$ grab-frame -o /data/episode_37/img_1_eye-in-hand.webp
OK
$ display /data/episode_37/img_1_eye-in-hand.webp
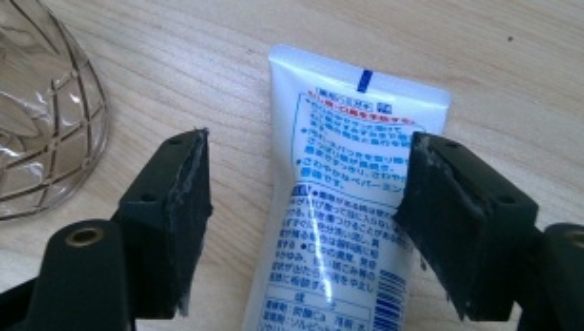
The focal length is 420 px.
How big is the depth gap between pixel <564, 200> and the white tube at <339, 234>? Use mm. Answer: 37 millimeters
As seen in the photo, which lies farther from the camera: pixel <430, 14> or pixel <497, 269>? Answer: pixel <430, 14>
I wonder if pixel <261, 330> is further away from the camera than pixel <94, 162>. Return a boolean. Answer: false
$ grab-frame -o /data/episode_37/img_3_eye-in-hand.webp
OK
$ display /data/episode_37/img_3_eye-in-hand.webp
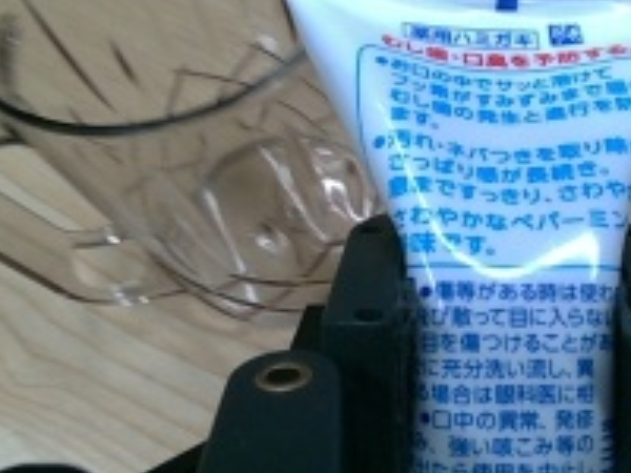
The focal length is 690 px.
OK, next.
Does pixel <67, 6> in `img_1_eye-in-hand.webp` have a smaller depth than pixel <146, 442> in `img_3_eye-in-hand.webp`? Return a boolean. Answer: true
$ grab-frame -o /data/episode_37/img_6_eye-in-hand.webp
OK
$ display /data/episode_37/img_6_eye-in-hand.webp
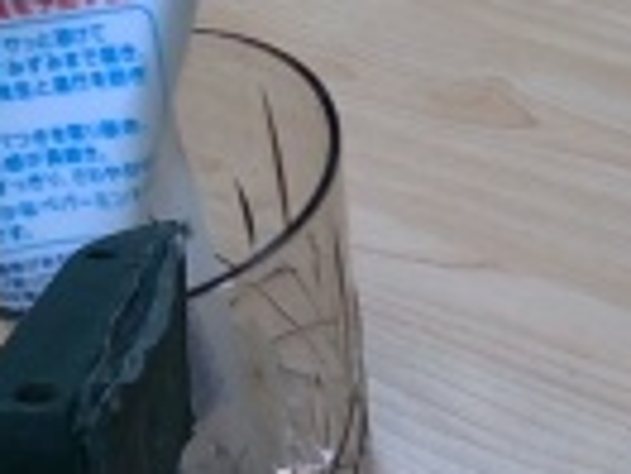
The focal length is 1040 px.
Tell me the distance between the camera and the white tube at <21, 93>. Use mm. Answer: 149 millimeters
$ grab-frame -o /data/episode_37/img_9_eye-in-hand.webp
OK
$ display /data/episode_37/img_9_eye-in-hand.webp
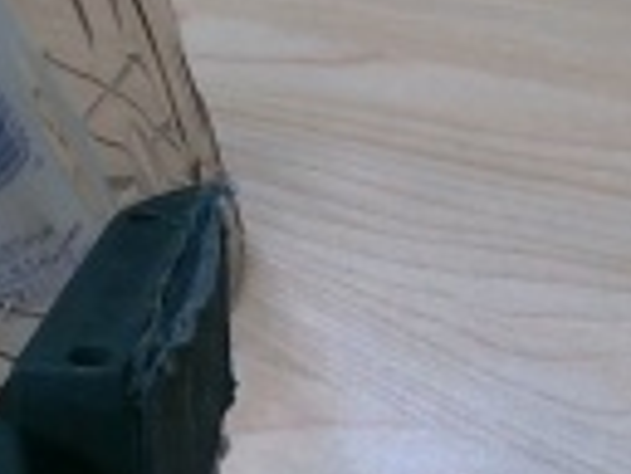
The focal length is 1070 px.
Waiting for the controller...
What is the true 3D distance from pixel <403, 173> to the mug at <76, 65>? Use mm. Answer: 100 millimeters
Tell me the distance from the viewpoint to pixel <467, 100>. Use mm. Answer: 260 millimeters
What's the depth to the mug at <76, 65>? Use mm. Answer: 168 millimeters
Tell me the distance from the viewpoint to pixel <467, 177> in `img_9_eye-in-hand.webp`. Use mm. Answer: 243 millimeters
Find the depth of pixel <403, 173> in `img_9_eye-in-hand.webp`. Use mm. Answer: 248 millimeters
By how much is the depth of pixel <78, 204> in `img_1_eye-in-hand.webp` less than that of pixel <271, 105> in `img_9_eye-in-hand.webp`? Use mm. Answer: 139 millimeters
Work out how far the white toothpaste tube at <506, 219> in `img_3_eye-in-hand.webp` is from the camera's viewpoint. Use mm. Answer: 83 millimeters
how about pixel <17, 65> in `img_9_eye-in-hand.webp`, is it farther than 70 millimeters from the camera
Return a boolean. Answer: true
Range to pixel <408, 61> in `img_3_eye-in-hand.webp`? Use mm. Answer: 89 millimeters
